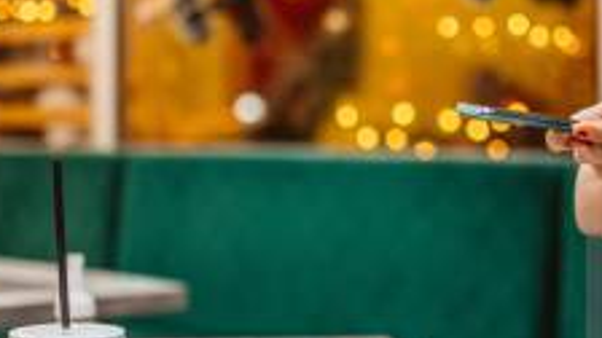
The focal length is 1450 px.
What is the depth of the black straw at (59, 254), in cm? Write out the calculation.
Edge pixels: (55, 159), (65, 328)
Physical size ≈ 14.0 cm
Size in pixels = sqrt((65 - 55)^2 + (328 - 159)^2) = 169 px
Depth = focal length * physical size / size in pixels = 1450 * 14.0 / 169 = 120.1 cm
